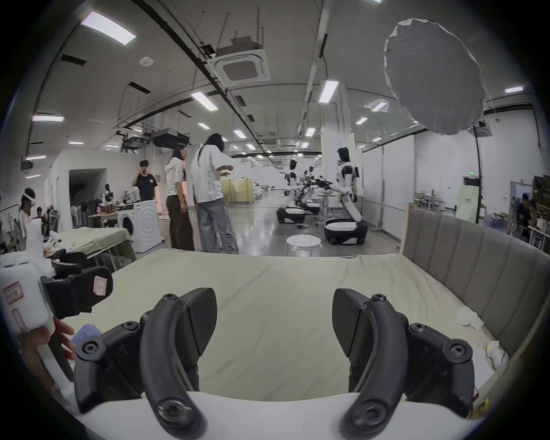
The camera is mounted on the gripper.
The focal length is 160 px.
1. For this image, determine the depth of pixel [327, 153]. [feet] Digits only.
17.7
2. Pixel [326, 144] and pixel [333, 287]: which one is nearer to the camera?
pixel [333, 287]
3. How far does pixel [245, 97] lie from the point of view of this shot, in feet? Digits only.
18.7
